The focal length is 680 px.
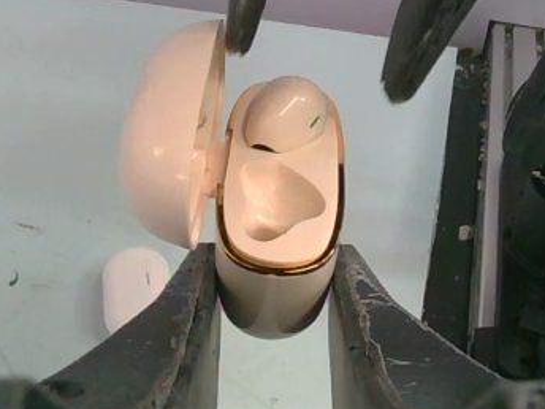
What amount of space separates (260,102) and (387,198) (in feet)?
1.209

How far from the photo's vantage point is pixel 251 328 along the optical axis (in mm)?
125

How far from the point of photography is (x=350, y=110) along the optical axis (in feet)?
1.856

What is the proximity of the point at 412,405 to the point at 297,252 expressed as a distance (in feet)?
0.163

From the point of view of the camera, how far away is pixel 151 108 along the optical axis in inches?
4.36

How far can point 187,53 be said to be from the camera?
4.77 inches

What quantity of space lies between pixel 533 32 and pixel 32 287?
518 mm

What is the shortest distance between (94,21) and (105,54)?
67 mm

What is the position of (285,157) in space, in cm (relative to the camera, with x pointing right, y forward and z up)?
(0.3, 12.7, 0.9)

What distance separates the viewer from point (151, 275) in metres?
0.406

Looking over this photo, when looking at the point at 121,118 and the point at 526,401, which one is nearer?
the point at 526,401

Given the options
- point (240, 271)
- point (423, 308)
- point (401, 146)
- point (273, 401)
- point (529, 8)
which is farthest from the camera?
point (529, 8)

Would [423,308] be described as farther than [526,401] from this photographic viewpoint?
Yes

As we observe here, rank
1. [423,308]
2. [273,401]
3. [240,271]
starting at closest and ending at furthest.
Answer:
[240,271]
[273,401]
[423,308]

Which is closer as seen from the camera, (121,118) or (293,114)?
(293,114)

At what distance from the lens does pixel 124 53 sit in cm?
63.0

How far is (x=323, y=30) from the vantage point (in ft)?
2.171

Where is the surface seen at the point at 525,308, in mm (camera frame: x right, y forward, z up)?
(149, 400, -61)

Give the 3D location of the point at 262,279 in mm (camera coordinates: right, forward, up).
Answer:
(-2, 114, -12)

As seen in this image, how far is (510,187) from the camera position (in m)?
0.483

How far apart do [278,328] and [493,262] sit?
34.7 centimetres

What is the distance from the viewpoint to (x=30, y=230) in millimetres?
465
